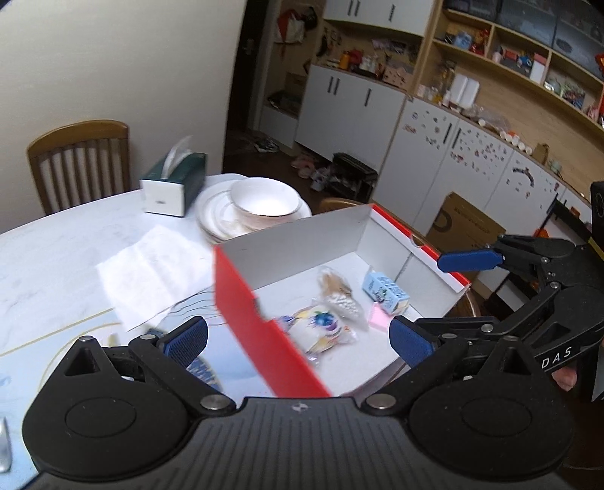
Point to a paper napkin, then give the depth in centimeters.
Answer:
[151,264], 39.2 centimeters

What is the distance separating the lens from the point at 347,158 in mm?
2119

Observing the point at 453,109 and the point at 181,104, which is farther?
the point at 453,109

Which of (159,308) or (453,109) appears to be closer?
(159,308)

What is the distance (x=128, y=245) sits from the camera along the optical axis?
41.7cm

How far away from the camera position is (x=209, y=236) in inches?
16.42

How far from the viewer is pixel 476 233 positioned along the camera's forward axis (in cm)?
147.0

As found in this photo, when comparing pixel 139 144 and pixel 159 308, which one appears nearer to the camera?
pixel 159 308

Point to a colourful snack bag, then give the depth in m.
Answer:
(321, 332), 0.319 m

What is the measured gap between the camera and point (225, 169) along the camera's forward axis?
90.44 inches

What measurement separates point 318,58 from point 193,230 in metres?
2.411

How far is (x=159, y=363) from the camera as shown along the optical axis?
0.247 feet

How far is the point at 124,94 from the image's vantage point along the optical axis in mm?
833

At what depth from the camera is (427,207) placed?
182.9 centimetres

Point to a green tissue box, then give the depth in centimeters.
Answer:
(173, 185), 45.2 centimeters

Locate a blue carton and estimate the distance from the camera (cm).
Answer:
[385,292], 40.5 cm

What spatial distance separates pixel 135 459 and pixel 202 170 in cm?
59.3

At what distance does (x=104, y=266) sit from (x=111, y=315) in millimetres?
97

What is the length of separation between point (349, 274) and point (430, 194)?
63.02 inches

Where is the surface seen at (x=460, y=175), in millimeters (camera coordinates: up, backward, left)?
(493, -1570, -1044)

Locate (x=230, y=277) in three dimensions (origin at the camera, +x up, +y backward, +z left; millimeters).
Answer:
(-28, -291, 71)
